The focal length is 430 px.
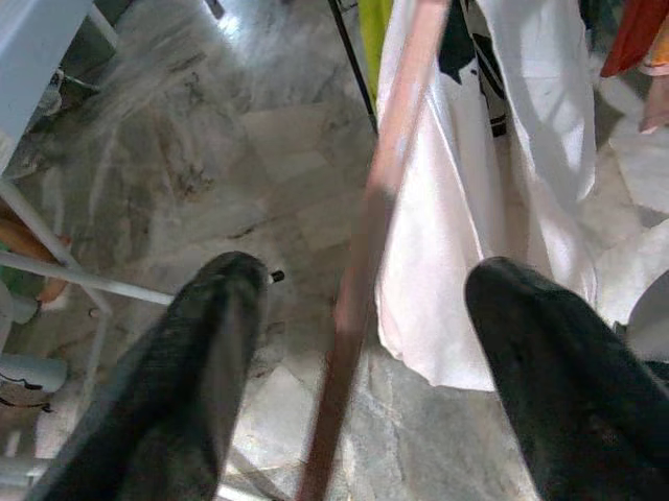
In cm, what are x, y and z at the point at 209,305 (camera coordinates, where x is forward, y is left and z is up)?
(7.2, 2.2, -0.9)

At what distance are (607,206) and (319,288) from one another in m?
0.647

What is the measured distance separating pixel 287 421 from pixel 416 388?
10.74 inches

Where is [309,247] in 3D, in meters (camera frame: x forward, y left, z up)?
(1.078, 0.073, 0.004)

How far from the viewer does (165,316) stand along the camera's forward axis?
0.071 m

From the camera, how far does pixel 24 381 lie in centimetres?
103.9

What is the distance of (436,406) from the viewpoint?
0.803 m

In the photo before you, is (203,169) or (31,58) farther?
(203,169)

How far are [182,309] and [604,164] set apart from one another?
107.7 centimetres

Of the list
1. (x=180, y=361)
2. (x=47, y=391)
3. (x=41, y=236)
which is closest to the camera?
(x=180, y=361)

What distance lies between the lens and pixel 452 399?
80.2 cm

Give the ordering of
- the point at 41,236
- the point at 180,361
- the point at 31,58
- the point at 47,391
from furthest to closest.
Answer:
the point at 47,391
the point at 41,236
the point at 31,58
the point at 180,361

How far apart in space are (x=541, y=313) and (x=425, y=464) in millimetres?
795

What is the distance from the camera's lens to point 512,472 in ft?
2.363

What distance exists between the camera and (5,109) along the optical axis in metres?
0.361

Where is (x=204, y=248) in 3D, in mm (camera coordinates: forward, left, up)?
(1199, 378, 1)

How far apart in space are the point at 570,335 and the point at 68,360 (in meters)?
1.382

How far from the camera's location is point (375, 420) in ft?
2.700

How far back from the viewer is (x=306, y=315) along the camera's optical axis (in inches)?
38.63

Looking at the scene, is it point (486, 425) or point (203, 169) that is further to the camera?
point (203, 169)

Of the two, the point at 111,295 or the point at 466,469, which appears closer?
the point at 466,469

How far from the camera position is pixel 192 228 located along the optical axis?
4.128 ft

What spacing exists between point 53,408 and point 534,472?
53.03 inches
